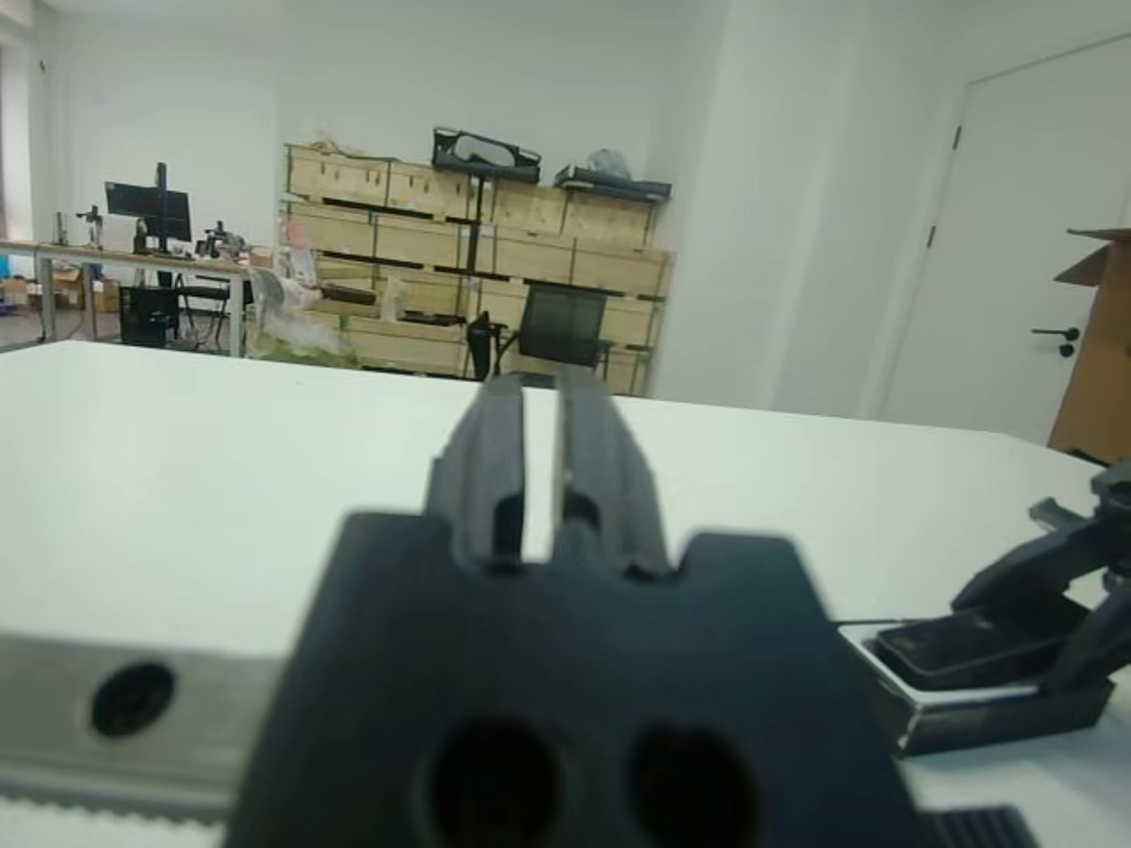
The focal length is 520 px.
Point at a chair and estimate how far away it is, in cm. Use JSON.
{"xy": [566, 325], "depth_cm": 301.5}
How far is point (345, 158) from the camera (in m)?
2.901
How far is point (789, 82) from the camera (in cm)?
281.9
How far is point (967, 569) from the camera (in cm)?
33.8
